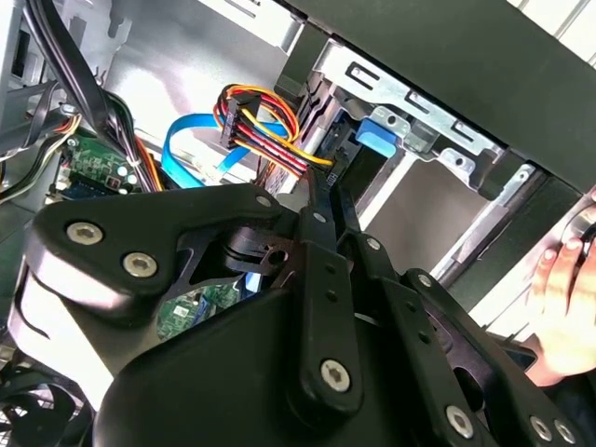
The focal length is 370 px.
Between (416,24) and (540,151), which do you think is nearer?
(416,24)

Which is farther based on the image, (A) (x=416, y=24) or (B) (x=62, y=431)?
(B) (x=62, y=431)

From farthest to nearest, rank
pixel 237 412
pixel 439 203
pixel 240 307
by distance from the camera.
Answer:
pixel 439 203 > pixel 240 307 > pixel 237 412

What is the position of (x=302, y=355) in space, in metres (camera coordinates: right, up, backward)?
(0.001, -0.025, -0.068)

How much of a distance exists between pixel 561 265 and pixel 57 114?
1.461 feet

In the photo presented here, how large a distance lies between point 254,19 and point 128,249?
8.7 cm

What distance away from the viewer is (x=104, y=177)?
0.303 meters

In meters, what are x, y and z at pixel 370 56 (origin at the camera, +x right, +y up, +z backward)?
(0.025, 0.056, -0.125)

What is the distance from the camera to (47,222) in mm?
71

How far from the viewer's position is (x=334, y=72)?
0.128m

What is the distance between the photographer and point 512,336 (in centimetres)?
42.5

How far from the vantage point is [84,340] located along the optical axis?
66 mm

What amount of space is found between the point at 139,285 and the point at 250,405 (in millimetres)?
30

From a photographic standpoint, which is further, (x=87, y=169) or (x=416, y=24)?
(x=87, y=169)

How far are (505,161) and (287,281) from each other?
10.5cm

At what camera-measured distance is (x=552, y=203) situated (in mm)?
149

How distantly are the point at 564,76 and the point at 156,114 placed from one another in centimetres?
27.0

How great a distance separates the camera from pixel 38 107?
0.212 m

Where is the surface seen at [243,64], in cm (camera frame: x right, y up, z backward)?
(-4.1, 12.0, -28.2)

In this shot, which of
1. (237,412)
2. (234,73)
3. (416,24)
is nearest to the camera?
(237,412)

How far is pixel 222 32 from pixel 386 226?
0.190m

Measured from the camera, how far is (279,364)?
0.238 ft

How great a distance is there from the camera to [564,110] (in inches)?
5.19
